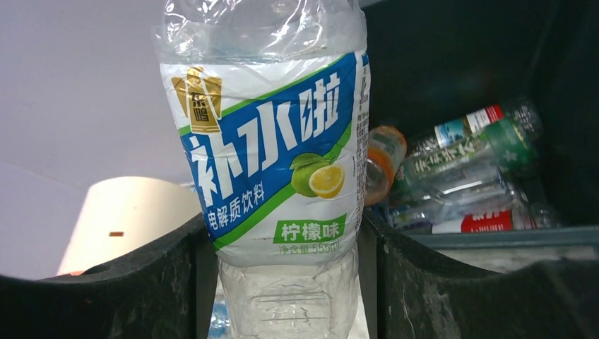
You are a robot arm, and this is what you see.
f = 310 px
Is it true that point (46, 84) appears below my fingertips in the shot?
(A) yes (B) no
B

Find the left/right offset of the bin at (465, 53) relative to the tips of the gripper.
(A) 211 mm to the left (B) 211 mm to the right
B

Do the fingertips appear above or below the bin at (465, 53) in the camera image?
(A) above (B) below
B

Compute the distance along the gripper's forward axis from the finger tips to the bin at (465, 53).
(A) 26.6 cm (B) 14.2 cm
A

